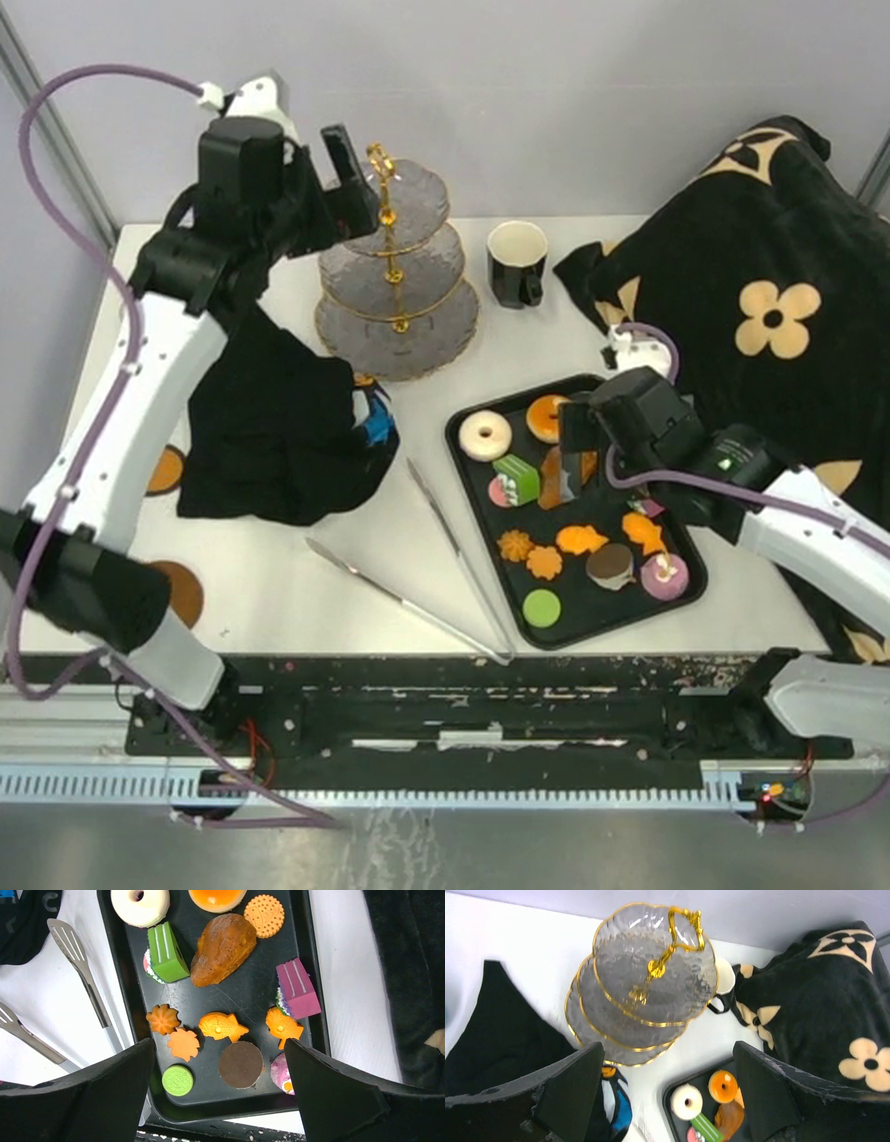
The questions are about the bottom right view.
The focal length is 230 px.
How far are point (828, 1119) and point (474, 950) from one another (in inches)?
22.29

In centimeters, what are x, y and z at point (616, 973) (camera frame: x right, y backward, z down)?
(-6.6, -27.3, -5.2)

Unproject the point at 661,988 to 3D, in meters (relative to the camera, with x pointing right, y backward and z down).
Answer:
(-0.011, -0.277, -0.034)

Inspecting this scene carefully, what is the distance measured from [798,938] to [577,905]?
586mm

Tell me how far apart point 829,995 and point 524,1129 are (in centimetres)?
56.4

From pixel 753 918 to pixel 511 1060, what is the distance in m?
0.583

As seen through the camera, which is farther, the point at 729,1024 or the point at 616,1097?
the point at 729,1024

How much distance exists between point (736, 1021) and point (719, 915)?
265 mm

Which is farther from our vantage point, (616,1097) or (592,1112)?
(616,1097)

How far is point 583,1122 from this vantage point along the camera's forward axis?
11.4 cm

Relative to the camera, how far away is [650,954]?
0.276 meters

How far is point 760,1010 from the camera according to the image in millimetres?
547

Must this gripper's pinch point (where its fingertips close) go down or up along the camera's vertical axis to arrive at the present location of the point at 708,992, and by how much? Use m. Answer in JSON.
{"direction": "up", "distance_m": 0.048}

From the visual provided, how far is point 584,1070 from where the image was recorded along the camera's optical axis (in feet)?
0.374

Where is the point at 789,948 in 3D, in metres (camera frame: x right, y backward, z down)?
(0.314, -0.595, -0.182)

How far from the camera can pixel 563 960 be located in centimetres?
47.3

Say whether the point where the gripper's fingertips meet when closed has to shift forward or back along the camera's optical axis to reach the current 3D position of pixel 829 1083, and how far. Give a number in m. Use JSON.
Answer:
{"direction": "back", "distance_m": 0.068}

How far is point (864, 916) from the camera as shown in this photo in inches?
22.10

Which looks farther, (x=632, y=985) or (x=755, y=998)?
(x=755, y=998)

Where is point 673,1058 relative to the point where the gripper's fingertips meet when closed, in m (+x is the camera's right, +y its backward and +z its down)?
(0.008, -0.360, 0.075)

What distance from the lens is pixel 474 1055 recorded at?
0.361 metres

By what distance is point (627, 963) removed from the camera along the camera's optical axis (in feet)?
0.899

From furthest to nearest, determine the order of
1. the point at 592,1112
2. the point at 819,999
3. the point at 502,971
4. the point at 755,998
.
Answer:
the point at 755,998 → the point at 819,999 → the point at 502,971 → the point at 592,1112

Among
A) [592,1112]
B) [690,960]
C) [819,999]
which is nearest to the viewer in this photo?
[690,960]

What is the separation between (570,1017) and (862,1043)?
1.931 feet

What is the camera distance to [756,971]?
60.4 cm

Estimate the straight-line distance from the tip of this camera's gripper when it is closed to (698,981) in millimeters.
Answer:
144
